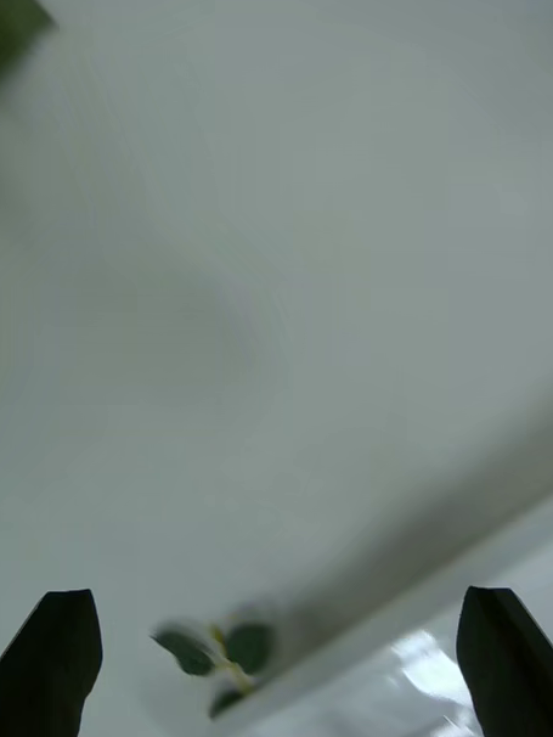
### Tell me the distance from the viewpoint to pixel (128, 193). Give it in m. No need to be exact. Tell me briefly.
Along the camera's viewing axis, pixel (128, 193) is 0.23 m out.

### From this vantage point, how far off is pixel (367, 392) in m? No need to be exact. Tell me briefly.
Pixel (367, 392) appears at a camera distance of 0.22 m.

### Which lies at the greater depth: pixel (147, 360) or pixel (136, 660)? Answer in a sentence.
As for pixel (147, 360) and pixel (136, 660), the farther away is pixel (136, 660).

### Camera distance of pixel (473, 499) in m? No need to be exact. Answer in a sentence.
The distance from the camera to pixel (473, 499) comes out to 0.23 m.

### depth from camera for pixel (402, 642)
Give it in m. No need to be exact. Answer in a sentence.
Seen from the camera, pixel (402, 642) lies at a depth of 0.21 m.

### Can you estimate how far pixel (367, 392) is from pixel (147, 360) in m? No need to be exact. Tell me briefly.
Between pixel (147, 360) and pixel (367, 392), the distance is 0.12 m.

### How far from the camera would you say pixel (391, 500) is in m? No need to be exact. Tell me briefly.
The camera sees pixel (391, 500) at a depth of 0.24 m.

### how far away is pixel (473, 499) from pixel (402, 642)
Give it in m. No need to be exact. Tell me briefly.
The 3D distance between pixel (402, 642) and pixel (473, 499) comes to 0.07 m.

